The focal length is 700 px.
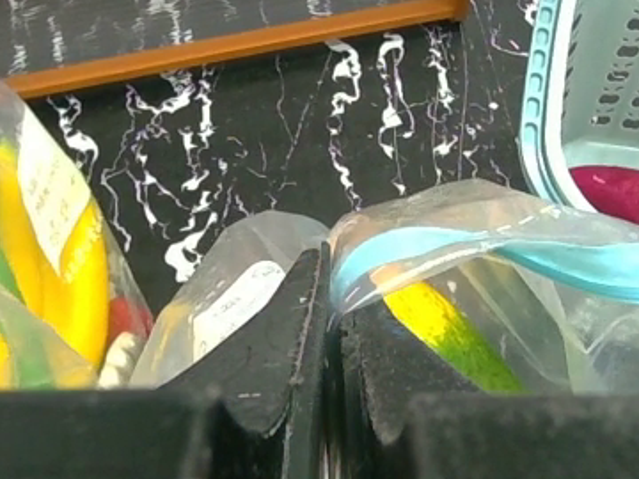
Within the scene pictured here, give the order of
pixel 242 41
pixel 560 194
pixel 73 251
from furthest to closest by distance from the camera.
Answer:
pixel 242 41 > pixel 73 251 > pixel 560 194

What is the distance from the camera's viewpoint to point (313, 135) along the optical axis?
1.746 feet

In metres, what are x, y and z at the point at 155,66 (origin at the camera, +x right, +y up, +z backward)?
(-0.131, 0.138, -0.551)

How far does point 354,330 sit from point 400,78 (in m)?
0.472

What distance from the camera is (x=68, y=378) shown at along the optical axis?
34.7 centimetres

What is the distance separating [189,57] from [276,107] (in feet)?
0.266

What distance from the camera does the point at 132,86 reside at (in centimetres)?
56.8

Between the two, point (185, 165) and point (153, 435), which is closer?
point (153, 435)

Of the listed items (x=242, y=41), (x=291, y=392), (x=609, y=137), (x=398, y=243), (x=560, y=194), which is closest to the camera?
(x=291, y=392)

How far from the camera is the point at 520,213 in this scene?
14.5cm

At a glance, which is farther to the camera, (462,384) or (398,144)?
(398,144)

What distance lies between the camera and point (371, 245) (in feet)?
0.434

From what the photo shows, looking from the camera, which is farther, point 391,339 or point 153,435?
point 391,339

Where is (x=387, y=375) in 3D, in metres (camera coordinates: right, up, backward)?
(0.008, -0.016, -0.085)

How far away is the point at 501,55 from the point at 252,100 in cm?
20.3

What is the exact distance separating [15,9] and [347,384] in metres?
0.641

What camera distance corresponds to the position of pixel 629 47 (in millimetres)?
420

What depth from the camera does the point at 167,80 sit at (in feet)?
1.863

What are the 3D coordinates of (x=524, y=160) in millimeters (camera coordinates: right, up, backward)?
(94, 36, -314)

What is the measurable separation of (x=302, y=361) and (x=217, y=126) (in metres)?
0.471

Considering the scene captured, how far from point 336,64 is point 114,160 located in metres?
0.191

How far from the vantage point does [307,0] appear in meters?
0.591

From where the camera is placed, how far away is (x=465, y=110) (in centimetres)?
52.8
